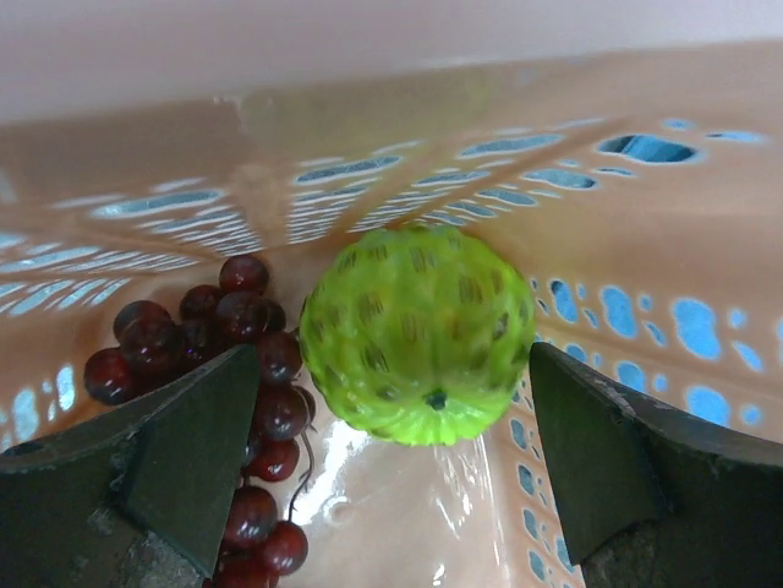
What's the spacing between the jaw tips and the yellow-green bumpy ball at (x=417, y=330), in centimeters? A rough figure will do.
3
